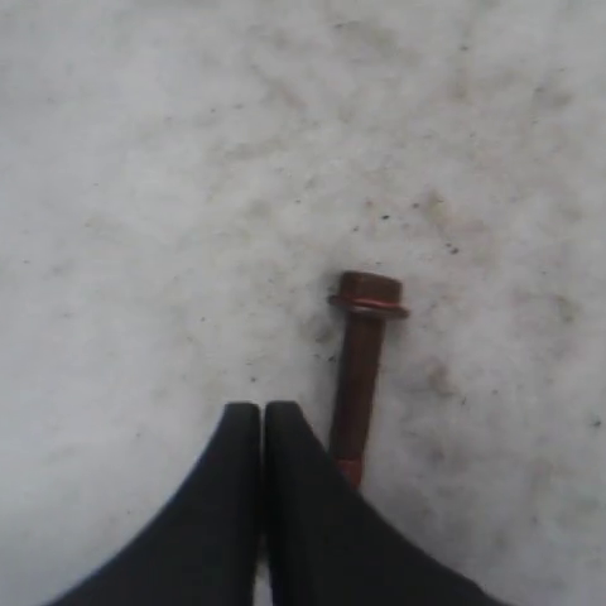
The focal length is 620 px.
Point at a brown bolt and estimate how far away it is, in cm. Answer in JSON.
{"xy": [368, 297], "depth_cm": 14.8}
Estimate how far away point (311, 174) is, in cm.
16.2
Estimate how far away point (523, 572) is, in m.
0.17
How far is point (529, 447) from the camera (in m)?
0.17
